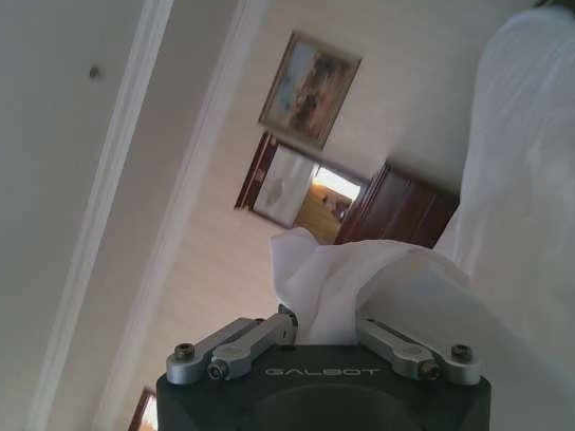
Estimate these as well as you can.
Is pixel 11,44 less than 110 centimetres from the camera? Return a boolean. False
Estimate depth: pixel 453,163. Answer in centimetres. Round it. 323 centimetres
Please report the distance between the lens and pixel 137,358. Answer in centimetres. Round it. 434 centimetres
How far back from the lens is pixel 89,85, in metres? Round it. 2.35 metres
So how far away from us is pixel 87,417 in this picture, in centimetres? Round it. 431 centimetres
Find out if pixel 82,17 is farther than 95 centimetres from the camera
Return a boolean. True
